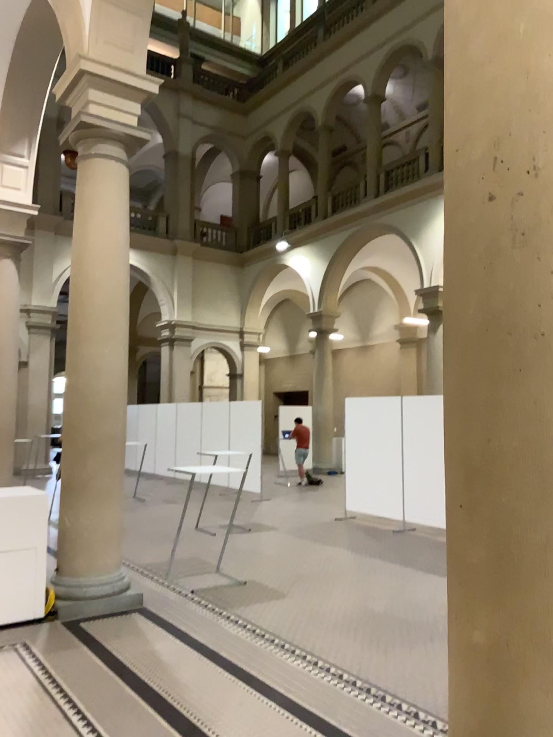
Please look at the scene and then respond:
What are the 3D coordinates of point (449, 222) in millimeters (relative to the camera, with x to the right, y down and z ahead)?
(579, -462, 2049)

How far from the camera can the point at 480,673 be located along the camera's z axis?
1.83 m

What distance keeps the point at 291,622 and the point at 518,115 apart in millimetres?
3940

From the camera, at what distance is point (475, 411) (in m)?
1.92

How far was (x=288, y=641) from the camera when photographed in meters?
4.27

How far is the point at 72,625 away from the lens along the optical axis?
14.9 ft

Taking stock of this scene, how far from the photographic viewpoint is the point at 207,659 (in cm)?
398

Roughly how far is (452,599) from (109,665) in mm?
2759

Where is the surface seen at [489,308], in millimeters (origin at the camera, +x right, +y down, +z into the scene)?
(659, -161, 1894)

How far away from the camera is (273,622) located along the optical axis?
466 centimetres

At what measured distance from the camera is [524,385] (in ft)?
5.79

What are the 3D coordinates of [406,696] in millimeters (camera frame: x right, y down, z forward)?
(744, 1914, 3506)

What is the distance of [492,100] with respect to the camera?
6.35ft

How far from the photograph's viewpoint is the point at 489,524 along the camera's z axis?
184 centimetres

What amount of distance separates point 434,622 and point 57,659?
2.70 meters
